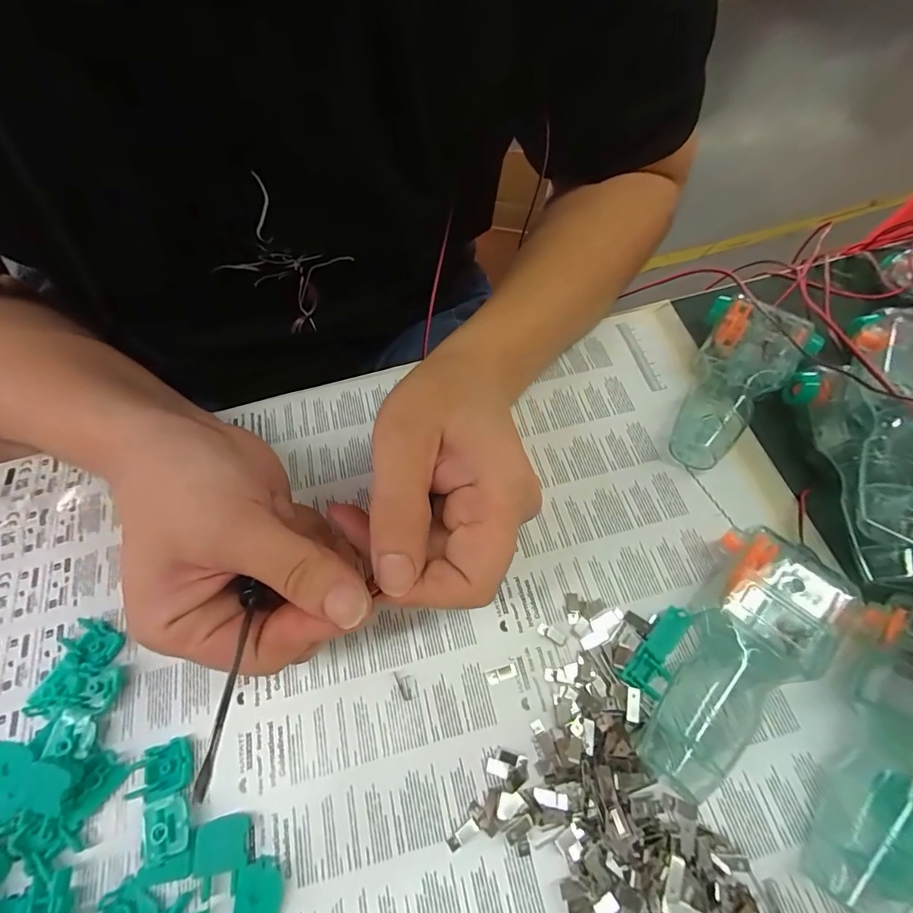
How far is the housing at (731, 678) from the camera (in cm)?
20.5
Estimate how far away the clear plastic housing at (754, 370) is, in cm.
27.2
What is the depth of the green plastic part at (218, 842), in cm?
19.1
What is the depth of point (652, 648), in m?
0.211
